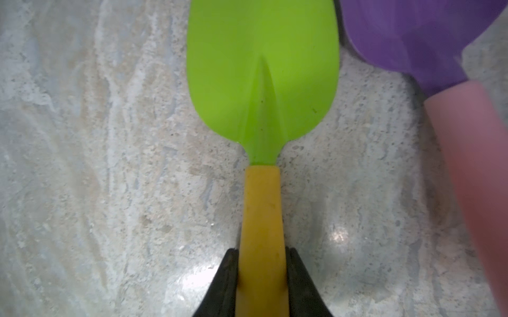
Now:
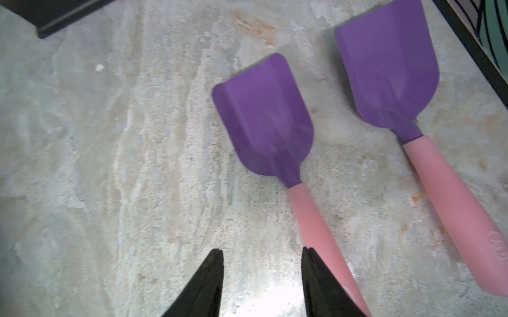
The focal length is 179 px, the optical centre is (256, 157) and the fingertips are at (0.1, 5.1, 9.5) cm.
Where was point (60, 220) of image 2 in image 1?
[13, 122]
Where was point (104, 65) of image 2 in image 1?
out of view
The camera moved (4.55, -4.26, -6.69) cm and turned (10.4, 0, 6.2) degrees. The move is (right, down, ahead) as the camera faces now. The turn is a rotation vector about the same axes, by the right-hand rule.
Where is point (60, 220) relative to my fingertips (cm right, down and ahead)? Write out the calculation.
In image 1: (13, 122)
Lens distortion: small
With the camera's turn undone = (13, 122) rotated by (-10.4, 0, -6.2) degrees = (14, 181)
Shift in x = 14 − 60 = -46 px
Pixels from centre = 14 − 256 = -242 px
Depth = (focal length × move right − pixels from centre × move ahead) ÷ shift = (179 × 4.55 − (-242) × (-6.69)) ÷ (-46) = (814.45 − 1618.98) ÷ (-46) = -804.53 ÷ (-46) = 17.5 cm
Right of the camera ≈ -19.4 cm
Down from the camera ≈ 5.8 cm
Offset = (right, down, depth) − fingertips = (-19.4, 5.8, 17.5) − (0.1, 5.1, 9.5) = (-19.5, 0.7, 8.0) cm
Between the fingers? no
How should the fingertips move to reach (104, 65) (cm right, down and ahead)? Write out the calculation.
In image 1: out of view, so can't triangulate
Depth by eye ≈ 19.0 cm
Right of the camera ≈ -16.3 cm
Down from the camera ≈ -9.1 cm
Offset = (right, down, depth) − fingertips = (-16.3, -9.1, 19.0) − (0.1, 5.1, 9.5) = (-16.4, -14.2, 9.5) cm
Between the fingers? no
